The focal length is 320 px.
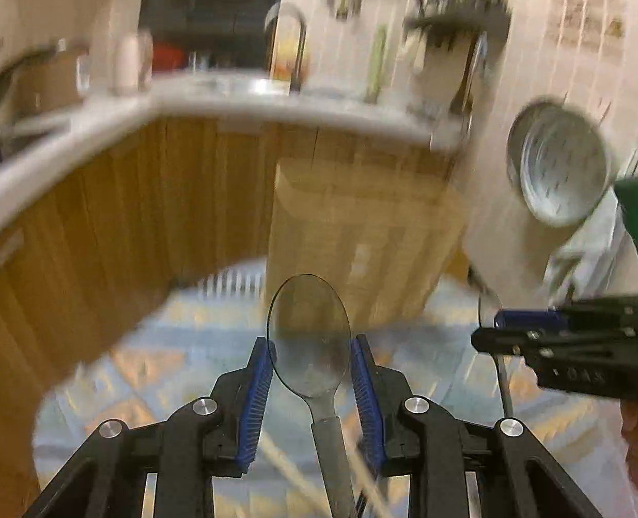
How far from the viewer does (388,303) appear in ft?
1.054

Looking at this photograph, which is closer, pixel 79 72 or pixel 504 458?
pixel 504 458

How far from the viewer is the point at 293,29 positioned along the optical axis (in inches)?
46.05

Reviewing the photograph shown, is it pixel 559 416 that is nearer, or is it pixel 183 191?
pixel 559 416

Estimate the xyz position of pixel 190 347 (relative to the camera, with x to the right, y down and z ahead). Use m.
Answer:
(-0.120, 0.082, 0.270)

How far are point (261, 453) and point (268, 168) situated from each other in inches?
36.93

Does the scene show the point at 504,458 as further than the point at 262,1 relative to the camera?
No

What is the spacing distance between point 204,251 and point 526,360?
1195 mm

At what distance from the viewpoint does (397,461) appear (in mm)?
64

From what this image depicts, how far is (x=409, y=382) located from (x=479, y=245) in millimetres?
772

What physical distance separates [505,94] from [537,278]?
1.854 feet

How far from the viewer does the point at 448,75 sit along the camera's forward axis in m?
1.052

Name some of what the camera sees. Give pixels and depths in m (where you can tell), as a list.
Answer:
- round wall clock (561, 169): 0.568 m
- curved kitchen counter (55, 148): 0.383 m
- clear plastic spoon (309, 334)
- wooden table (360, 221): 0.244 m

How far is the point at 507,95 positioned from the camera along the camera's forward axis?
75.1 cm

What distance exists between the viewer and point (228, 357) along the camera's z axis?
27.2cm

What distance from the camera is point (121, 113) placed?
0.608m

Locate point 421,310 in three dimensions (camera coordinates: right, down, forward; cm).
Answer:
(12.0, 5.9, 35.5)

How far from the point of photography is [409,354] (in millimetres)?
321
